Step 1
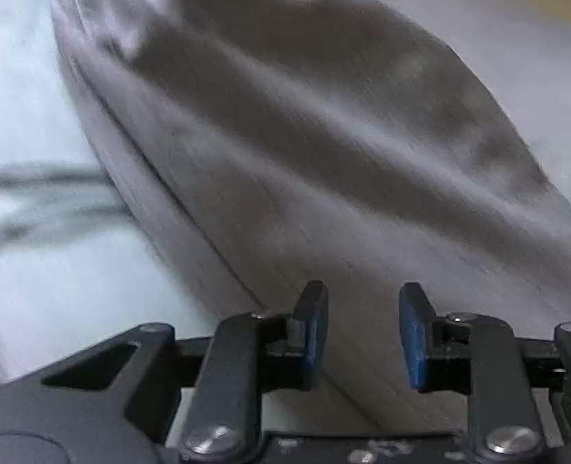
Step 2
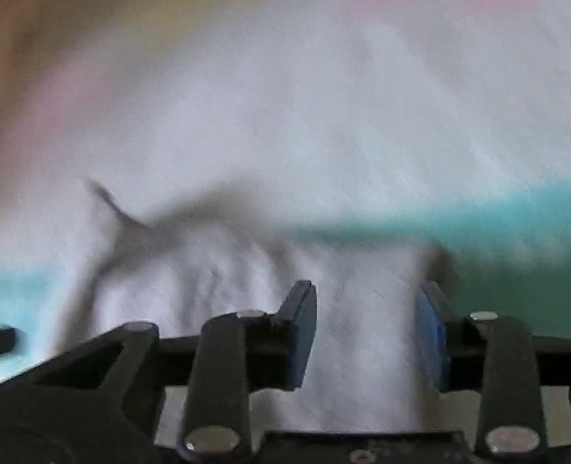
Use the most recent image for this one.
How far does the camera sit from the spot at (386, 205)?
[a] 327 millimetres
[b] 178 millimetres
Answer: [a] 327 millimetres
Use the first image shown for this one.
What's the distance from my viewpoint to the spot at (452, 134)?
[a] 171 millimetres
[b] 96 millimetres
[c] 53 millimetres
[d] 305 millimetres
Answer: [d] 305 millimetres
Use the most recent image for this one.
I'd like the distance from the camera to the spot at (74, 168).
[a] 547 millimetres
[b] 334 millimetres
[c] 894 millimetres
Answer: [a] 547 millimetres
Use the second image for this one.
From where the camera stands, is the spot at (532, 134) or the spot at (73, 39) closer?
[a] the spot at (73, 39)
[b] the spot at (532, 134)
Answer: [b] the spot at (532, 134)
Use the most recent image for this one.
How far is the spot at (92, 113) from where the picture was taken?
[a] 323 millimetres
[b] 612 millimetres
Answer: [b] 612 millimetres
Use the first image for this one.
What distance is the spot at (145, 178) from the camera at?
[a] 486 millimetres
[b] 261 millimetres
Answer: [b] 261 millimetres
